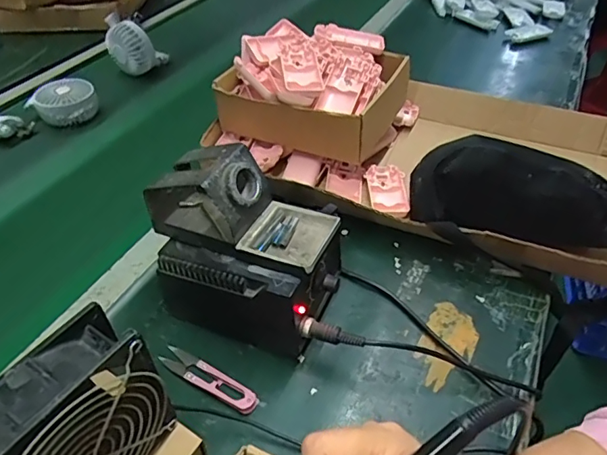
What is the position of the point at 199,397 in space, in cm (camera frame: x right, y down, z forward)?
(-9.2, 15.0, 43.5)

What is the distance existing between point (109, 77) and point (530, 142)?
0.71 metres

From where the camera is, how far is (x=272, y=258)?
0.41 m

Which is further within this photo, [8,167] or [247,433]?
[8,167]

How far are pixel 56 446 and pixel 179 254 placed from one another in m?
0.21

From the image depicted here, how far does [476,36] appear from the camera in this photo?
111.6 cm

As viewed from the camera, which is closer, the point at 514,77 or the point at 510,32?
the point at 514,77

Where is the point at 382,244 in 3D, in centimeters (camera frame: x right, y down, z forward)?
(9.2, 2.0, 58.0)

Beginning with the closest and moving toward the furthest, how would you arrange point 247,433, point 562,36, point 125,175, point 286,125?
point 247,433, point 286,125, point 125,175, point 562,36

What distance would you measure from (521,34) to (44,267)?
40.54 inches

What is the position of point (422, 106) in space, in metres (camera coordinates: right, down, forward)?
(0.185, -0.188, 0.774)

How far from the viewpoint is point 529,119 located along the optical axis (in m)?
0.71

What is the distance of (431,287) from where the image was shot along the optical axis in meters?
0.53

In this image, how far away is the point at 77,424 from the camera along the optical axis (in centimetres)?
26.6

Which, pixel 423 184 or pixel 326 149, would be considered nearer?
pixel 423 184

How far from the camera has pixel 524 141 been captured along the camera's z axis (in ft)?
2.41

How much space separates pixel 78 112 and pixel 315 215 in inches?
20.42

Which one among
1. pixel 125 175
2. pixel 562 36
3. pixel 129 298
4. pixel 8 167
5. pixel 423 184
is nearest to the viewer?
pixel 129 298

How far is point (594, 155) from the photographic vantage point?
0.70 metres

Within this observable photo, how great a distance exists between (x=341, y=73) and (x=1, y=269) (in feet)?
1.92

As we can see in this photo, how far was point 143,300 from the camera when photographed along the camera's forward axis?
0.50 m

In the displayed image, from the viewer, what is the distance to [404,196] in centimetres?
61.4

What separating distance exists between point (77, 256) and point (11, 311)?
12.5cm
